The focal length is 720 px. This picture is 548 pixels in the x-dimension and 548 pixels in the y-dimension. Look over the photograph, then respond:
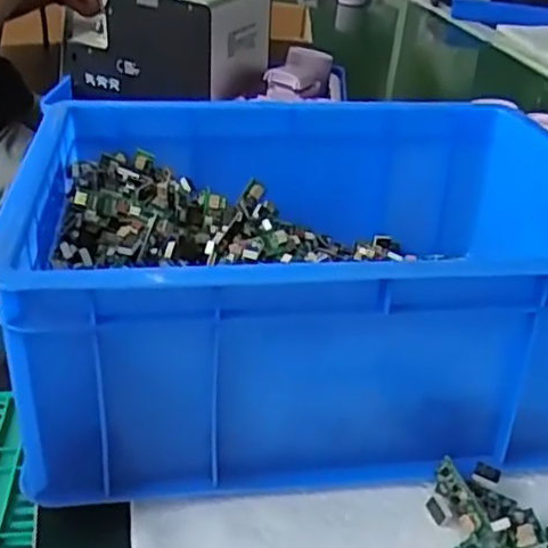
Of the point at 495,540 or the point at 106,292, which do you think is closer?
the point at 106,292

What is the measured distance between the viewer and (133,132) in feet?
1.657

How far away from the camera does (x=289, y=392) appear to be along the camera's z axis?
0.343 meters

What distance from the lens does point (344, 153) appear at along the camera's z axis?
21.17 inches

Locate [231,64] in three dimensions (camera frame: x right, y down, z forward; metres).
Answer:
(-0.042, -0.207, 0.715)

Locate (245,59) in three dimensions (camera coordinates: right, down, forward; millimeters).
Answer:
(-29, -219, 739)

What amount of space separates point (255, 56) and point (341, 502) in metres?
0.519

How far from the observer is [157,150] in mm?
508

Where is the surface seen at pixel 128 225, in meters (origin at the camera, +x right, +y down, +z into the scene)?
(-0.083, -0.028, 0.412)

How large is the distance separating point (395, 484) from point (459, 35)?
3.940 feet

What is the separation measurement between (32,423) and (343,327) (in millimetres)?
146

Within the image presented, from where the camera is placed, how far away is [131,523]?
345mm

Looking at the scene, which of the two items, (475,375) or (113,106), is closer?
(475,375)

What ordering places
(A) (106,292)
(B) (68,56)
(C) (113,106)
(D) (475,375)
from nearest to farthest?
(A) (106,292)
(D) (475,375)
(C) (113,106)
(B) (68,56)

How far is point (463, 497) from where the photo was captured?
0.347m

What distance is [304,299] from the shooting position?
304mm

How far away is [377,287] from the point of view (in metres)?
0.304

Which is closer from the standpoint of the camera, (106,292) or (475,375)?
(106,292)

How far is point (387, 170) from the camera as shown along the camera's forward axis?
0.544 metres

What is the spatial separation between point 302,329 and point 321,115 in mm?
244

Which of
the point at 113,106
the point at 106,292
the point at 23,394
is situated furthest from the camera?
the point at 113,106

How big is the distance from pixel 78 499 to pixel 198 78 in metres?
0.467

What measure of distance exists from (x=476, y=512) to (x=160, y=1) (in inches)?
21.28
